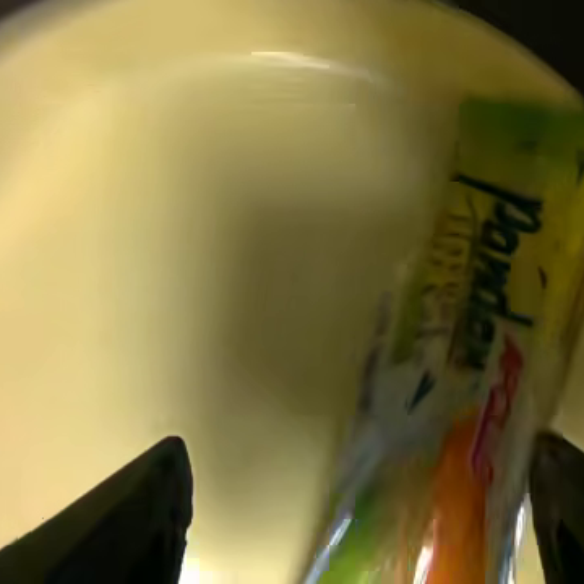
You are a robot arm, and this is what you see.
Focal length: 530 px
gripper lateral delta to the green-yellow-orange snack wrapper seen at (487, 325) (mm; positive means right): 27
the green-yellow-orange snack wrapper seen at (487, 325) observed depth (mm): 103
